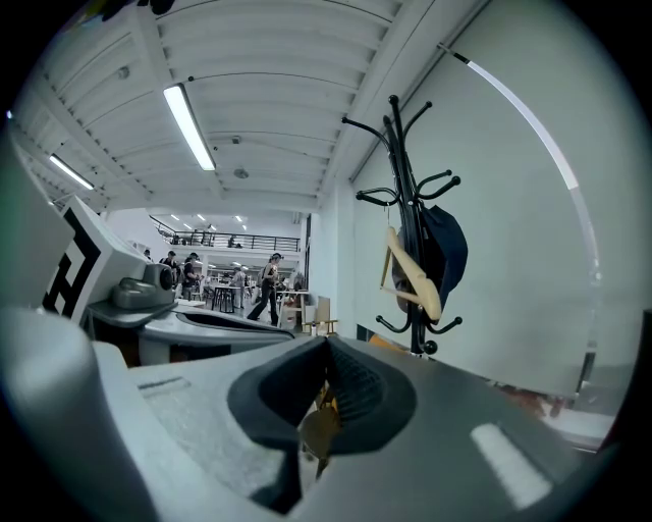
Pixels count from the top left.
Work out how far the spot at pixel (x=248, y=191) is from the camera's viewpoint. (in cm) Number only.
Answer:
269.2
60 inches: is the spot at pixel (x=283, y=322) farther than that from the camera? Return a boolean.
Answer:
true
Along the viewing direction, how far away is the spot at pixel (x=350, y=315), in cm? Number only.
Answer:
168.0
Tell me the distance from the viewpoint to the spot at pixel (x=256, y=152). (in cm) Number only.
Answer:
180.3
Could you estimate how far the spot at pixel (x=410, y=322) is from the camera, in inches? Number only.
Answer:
12.8
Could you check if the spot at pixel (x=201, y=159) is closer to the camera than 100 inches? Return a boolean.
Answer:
true
